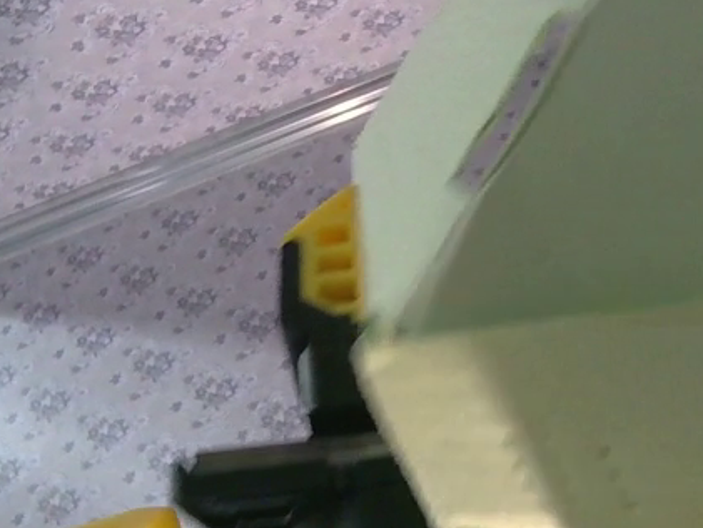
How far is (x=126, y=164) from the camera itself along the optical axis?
838mm

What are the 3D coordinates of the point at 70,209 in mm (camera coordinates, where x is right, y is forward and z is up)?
(-354, 850, 68)

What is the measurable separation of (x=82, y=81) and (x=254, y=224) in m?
0.239

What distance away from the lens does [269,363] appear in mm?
716

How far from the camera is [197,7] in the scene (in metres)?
0.683

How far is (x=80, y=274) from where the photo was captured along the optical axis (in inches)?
32.68

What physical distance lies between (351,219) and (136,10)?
0.575 meters

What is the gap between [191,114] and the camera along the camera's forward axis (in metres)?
0.800

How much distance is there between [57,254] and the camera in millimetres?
852

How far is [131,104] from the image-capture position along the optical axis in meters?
0.761

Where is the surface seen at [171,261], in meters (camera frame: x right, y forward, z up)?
(-0.218, 0.808, 0.002)

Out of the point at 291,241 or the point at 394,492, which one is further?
the point at 291,241

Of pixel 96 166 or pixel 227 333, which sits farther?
pixel 96 166

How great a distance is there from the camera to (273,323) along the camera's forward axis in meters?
0.737

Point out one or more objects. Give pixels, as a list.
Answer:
- paper box (608, 423)

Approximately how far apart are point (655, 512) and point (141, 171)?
83.8 centimetres

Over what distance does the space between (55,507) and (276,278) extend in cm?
33.9

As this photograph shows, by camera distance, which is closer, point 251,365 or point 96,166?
point 251,365
